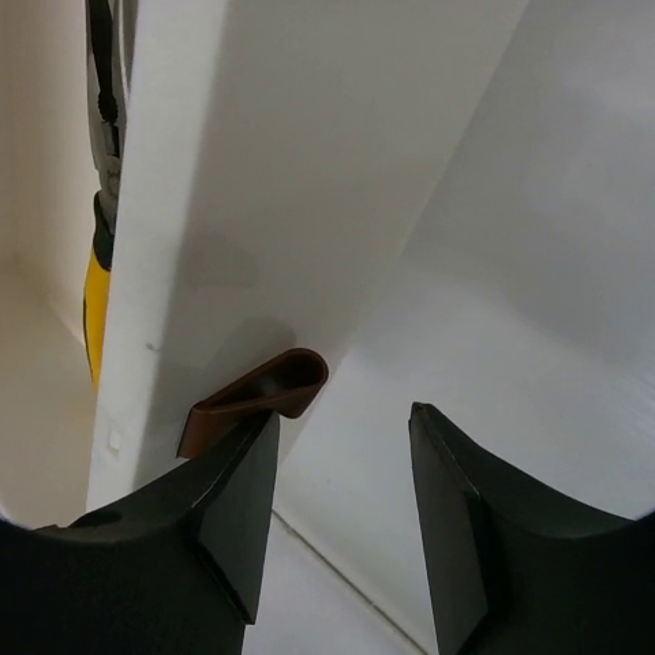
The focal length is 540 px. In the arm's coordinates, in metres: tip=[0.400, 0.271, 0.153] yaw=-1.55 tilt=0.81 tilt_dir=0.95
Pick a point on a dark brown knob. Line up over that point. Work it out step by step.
Dark brown knob: at (264, 397)
Spot straight below the gripper: (556, 277)
Error right in the image ≈ -0.007 m
Error up in the image ≈ 0.011 m, after correcting for the viewing angle (in raw pixels, the point is below the landing spot)
Image right, in the arm's axes = (cos(yaw), sin(yaw)) = (cos(-1.55), sin(-1.55)) = (0.021, -1.000)
Image up, in the arm's axes = (-sin(yaw), cos(yaw)) = (1.000, 0.021)
Move = error right × image right + error up × image up = -0.007 × (0.021, -1.000) + 0.011 × (1.000, 0.021) = (0.011, 0.007) m
New position = tip + move = (0.400, 0.271) + (0.011, 0.007) = (0.411, 0.278) m
Distance to move = √(0.011² + 0.007²) = 0.013 m
Lined up already (within 0.02 m)? 0.013 < 0.02, so yes
